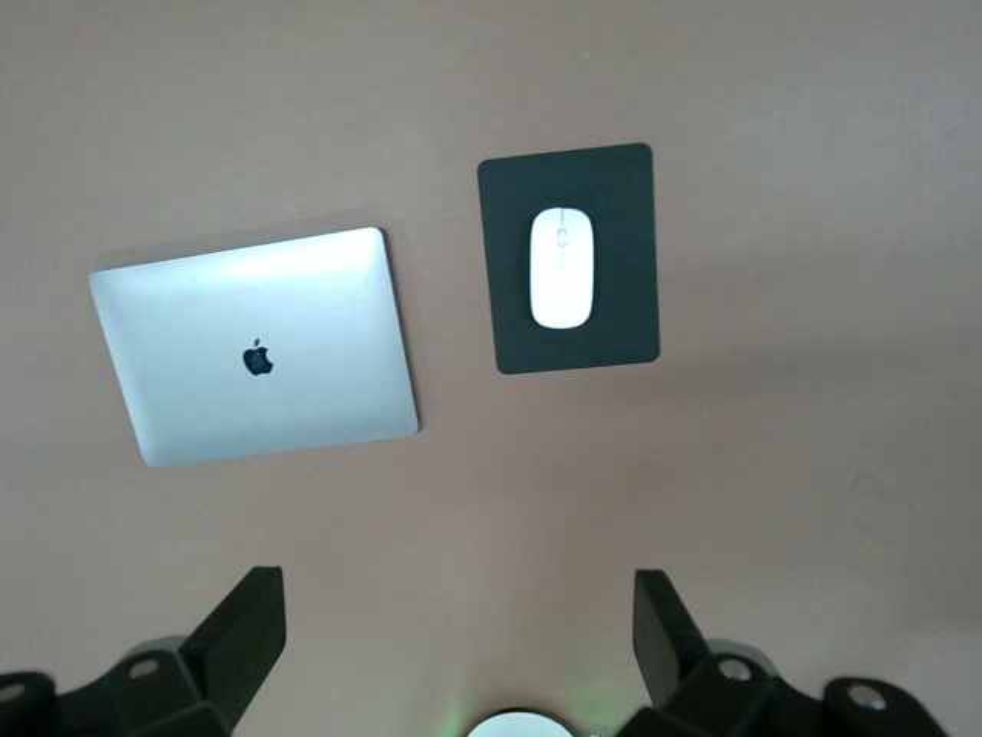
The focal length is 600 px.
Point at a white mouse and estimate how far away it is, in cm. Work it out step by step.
Location: (560, 249)
Endpoints: (561, 208), (561, 327)
Apparent size = 327 - 208 = 119 px
Actual size ~ 11.1 cm
Depth = focal length * actual size / apparent size = 600 * 11.1 / 119 = 56.0 cm
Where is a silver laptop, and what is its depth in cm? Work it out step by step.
Location: (261, 349)
Endpoints: (119, 374), (399, 329)
Apparent size = sqrt((399 - 119)**2 + (374 - 329)**2) = 284 px
Actual size ~ 30.4 cm
Depth = focal length * actual size / apparent size = 600 * 30.4 / 284 = 64.2 cm
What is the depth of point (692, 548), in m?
0.647
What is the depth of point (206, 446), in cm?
63.3
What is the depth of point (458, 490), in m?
0.641
